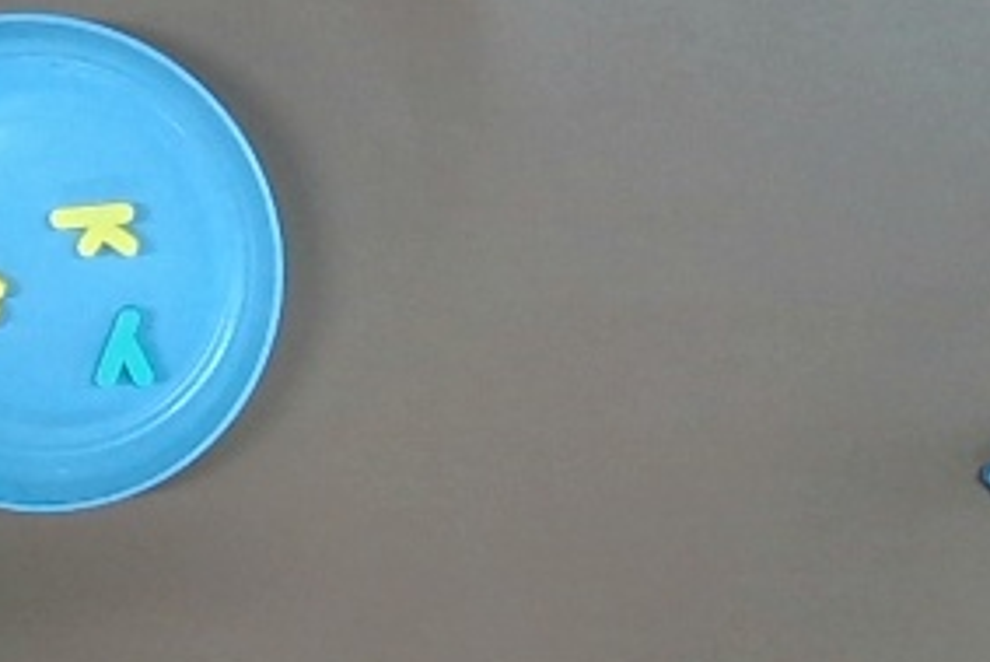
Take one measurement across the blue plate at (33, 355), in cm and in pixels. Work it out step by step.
Actual size ≈ 19.9 cm
Edge pixels: (31, 15), (31, 509)
Size in the image = 509 - 15 = 494 px
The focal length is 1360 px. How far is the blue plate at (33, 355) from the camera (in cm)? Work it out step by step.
Distance = focal length * actual size / size in the image = 1360 * 19.9 / 494 = 54.8 cm
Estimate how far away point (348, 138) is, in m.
0.553
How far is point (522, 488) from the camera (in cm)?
58.3
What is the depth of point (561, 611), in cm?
59.4
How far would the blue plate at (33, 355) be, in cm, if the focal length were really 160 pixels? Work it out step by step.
Distance = focal length * actual size / size in the image = 160 * 19.9 / 494 = 6.4 cm
